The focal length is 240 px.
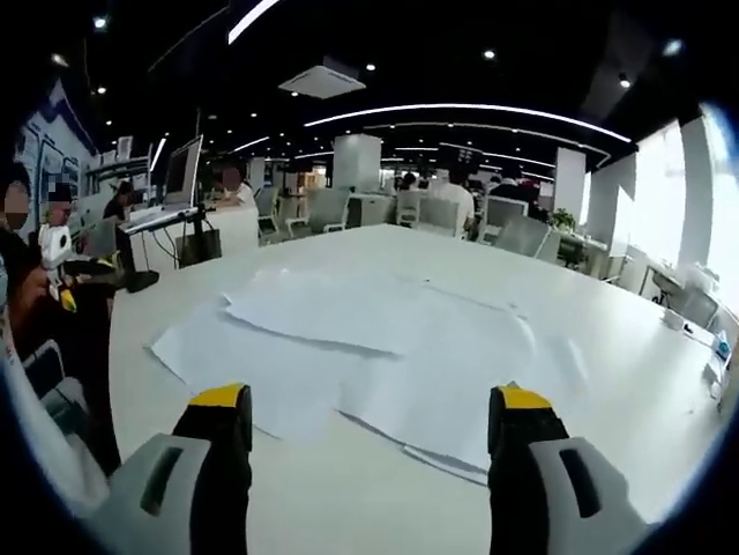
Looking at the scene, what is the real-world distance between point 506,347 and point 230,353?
37.6 centimetres

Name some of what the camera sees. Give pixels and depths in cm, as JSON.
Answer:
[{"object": "scattered papers", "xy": [381, 341], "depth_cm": 31.6}, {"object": "monitor", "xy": [183, 171], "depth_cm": 60.4}]

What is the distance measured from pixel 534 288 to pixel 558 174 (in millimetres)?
5387

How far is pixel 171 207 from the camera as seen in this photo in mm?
618

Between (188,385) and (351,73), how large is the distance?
367.3cm

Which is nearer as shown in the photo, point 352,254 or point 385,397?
point 385,397

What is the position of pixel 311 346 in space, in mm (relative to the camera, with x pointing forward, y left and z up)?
(298, 75, -83)

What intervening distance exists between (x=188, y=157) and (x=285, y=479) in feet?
2.986

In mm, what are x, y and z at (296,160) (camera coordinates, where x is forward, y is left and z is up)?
(5052, 1731, 2850)

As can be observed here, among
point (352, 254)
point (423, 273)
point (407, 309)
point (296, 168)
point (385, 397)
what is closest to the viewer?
point (385, 397)

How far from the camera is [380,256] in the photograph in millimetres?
691

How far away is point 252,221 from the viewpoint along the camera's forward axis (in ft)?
6.459

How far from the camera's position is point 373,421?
0.643 ft

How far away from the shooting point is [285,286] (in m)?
0.461

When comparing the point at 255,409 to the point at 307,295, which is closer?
the point at 255,409

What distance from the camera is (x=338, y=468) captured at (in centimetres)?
14.9

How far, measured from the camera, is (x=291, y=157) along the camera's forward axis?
4987 millimetres

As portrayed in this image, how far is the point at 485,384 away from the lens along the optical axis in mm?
239
